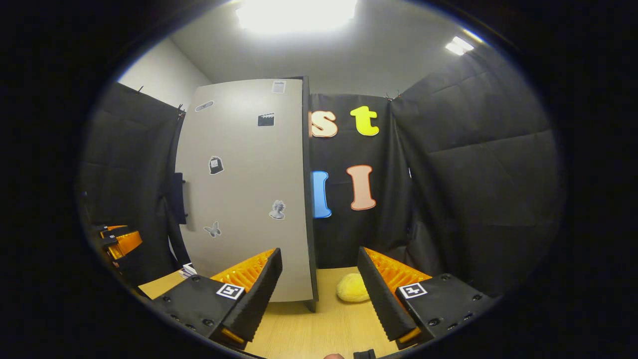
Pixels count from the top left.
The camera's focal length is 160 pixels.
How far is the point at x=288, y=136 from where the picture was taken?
Estimated at 365 millimeters.
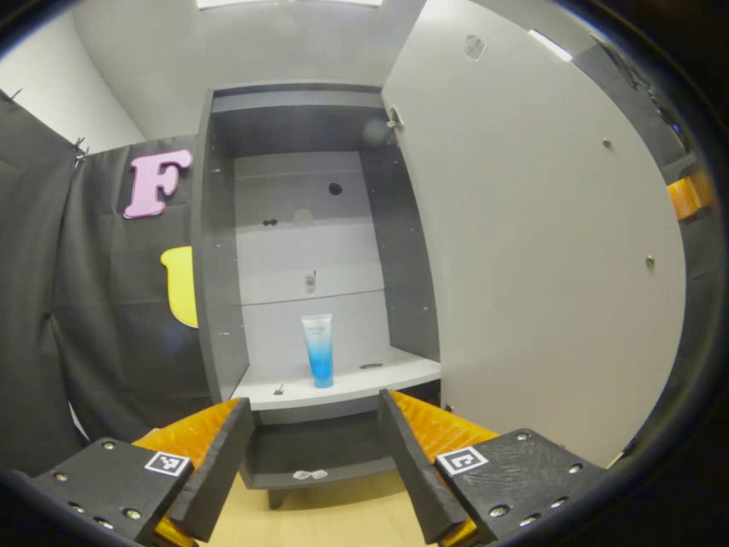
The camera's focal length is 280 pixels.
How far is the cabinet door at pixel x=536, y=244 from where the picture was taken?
Estimated at 241 millimeters.
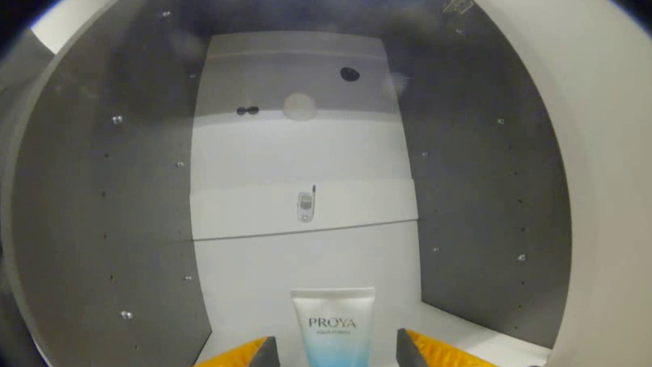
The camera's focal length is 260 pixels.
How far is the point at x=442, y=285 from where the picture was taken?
Estimated at 330 millimeters.
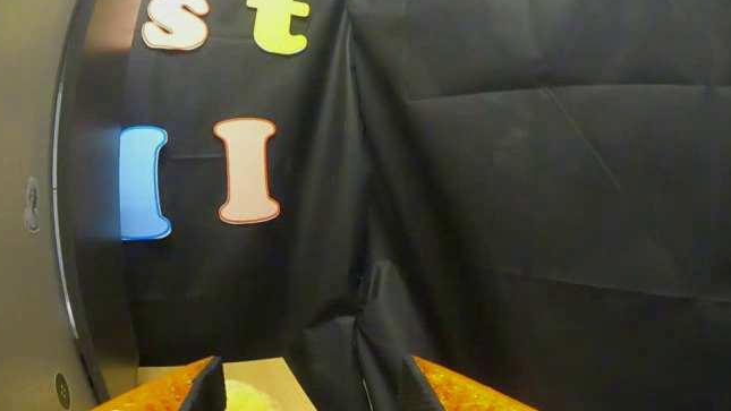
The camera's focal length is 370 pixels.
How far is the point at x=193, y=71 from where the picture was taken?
Estimated at 767 millimeters.
